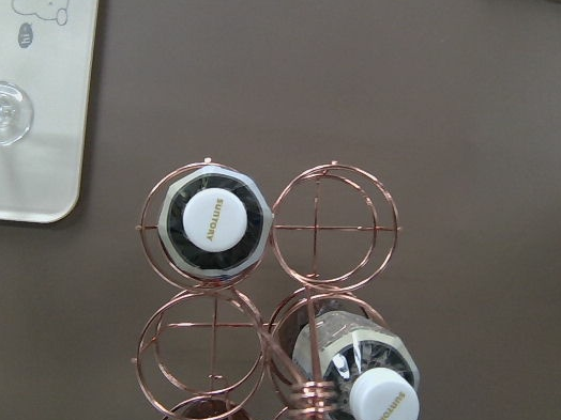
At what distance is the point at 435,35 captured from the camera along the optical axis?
0.56 meters

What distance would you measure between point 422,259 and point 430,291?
0.118 ft

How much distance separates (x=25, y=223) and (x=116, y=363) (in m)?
0.18

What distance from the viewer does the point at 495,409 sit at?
0.54 meters

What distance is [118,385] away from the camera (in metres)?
0.53

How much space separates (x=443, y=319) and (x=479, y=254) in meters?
0.08

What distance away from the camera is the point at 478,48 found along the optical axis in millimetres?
561

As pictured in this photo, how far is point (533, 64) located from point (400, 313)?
0.31m

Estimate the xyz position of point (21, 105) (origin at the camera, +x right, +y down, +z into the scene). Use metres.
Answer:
(-0.282, -0.115, 0.542)

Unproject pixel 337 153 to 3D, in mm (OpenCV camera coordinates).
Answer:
(63, -62, 550)

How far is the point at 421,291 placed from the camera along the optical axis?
1.781 ft

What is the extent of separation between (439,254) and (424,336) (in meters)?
0.09

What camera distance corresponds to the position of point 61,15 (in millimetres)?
550

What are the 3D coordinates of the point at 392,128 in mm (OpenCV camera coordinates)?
(123, -89, 553)

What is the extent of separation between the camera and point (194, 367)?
0.53 metres

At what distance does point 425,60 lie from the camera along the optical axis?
1.831 feet

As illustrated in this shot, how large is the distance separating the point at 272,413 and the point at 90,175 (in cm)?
32.5

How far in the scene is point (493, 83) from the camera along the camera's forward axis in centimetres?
55.9
